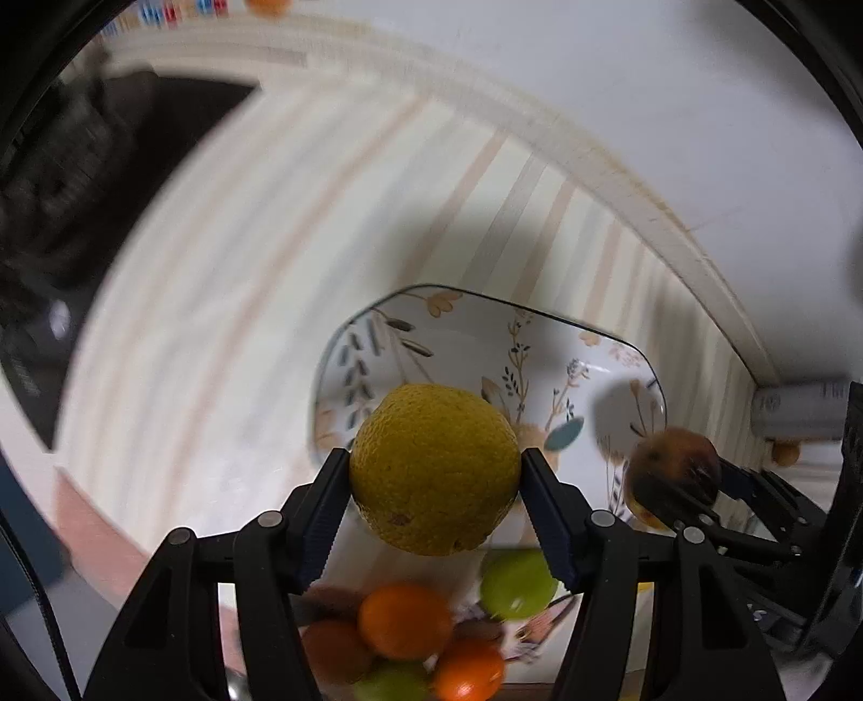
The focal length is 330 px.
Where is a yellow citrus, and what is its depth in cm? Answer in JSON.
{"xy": [435, 475], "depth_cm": 9.3}
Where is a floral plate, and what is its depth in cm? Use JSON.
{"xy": [378, 351], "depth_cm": 19.2}
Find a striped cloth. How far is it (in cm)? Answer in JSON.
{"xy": [227, 302], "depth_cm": 18.9}
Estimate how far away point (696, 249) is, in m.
0.246
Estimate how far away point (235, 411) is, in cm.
18.6
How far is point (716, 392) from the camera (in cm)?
29.7
